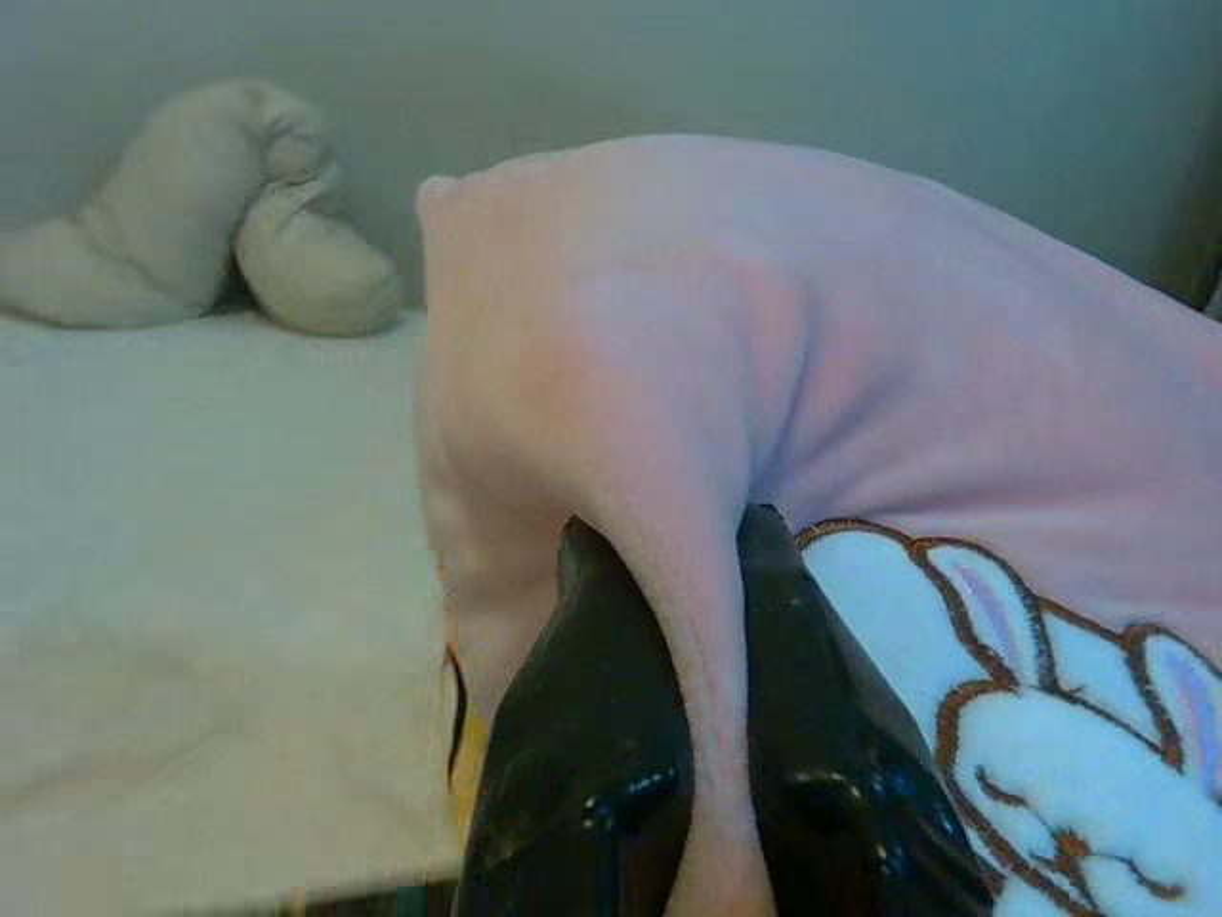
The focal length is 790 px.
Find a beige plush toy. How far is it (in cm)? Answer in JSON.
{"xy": [231, 163], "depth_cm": 91.7}
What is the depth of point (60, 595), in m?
0.462
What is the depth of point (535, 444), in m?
0.085
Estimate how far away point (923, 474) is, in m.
0.123
